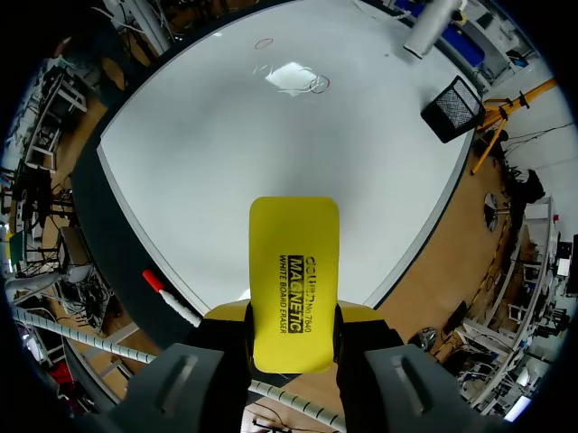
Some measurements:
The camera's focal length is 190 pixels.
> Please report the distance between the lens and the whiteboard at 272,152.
I'd estimate 0.229 meters.
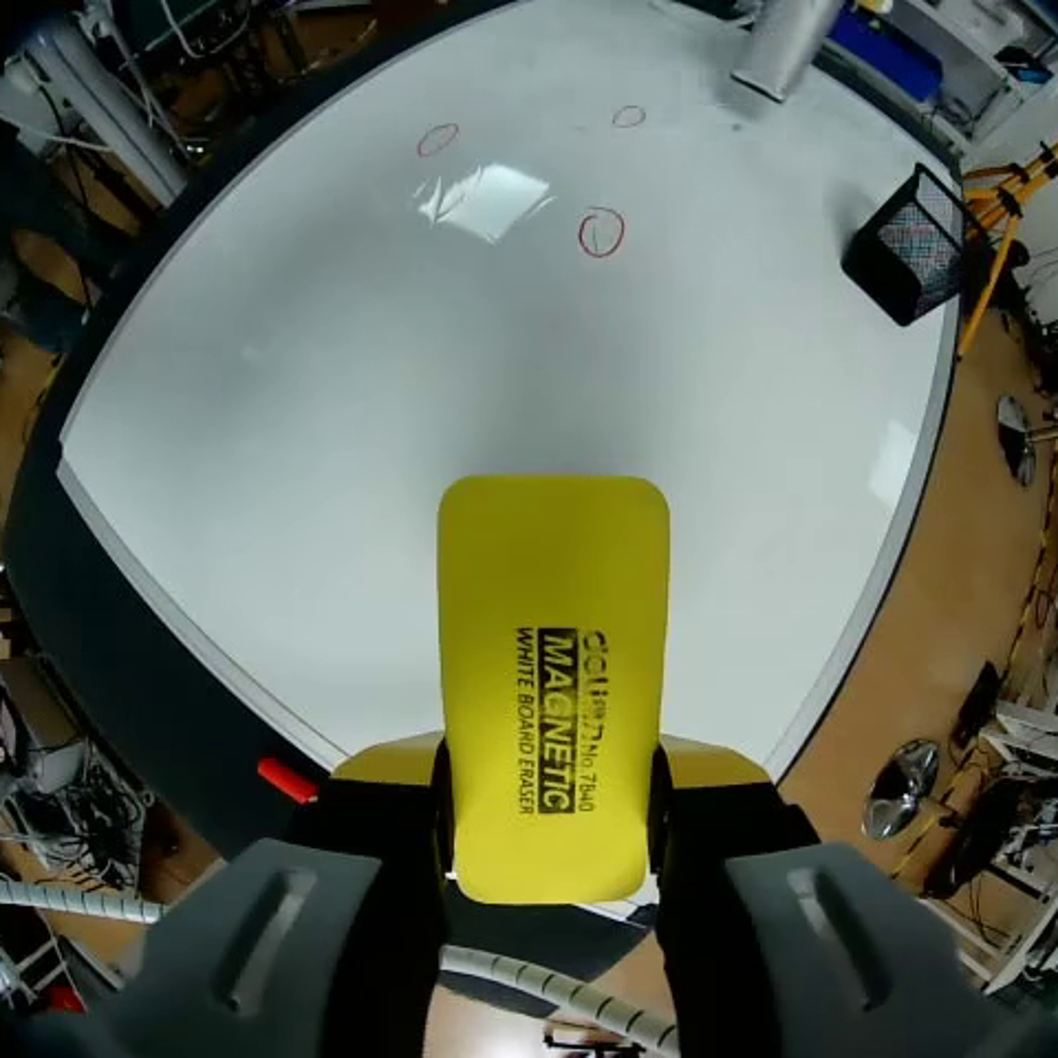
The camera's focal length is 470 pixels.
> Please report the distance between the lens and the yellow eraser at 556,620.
I'd estimate 0.095 meters.
